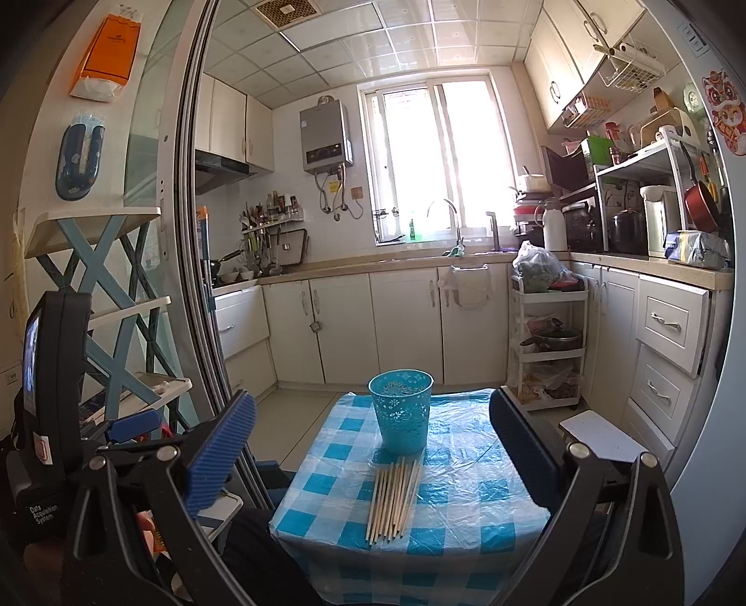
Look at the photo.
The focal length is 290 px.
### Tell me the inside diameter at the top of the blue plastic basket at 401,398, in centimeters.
12.1

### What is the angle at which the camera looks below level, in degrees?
9

